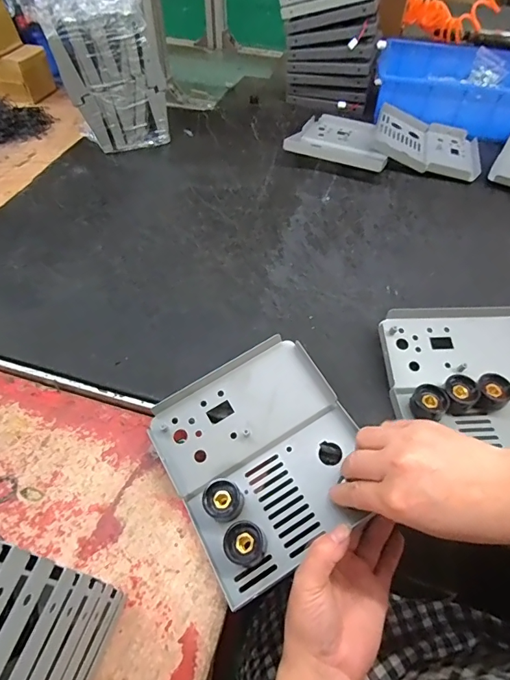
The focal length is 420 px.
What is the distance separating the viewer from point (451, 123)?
0.75m

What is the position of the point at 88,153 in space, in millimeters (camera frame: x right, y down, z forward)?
(-279, -313, 709)

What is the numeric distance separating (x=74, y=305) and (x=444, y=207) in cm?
51.7

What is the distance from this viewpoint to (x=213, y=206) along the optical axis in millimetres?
619

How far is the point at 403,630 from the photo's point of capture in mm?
411

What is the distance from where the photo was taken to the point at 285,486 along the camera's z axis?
0.35 meters

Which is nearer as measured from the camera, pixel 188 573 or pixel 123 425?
pixel 188 573

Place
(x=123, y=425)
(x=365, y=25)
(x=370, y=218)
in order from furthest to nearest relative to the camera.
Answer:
(x=365, y=25), (x=370, y=218), (x=123, y=425)

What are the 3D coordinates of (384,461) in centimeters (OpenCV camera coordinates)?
(8.5, 8.0, 27.8)

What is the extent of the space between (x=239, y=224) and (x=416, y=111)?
41.7cm

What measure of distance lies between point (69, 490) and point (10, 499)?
4.8cm

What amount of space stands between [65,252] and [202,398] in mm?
302

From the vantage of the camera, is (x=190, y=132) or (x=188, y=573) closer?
(x=188, y=573)

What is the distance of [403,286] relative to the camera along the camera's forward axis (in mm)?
500

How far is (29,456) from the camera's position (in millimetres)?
385

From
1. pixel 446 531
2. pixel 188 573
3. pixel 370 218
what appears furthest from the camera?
pixel 370 218

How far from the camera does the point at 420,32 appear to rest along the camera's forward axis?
1.07 metres

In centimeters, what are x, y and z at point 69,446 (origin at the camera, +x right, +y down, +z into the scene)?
(-17.0, 9.8, 39.1)

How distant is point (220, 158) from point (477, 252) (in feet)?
1.40

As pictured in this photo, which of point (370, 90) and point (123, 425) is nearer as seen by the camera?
point (123, 425)

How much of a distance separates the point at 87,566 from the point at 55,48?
0.67 metres

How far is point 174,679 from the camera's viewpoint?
290 mm

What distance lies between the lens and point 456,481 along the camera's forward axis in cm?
25.9
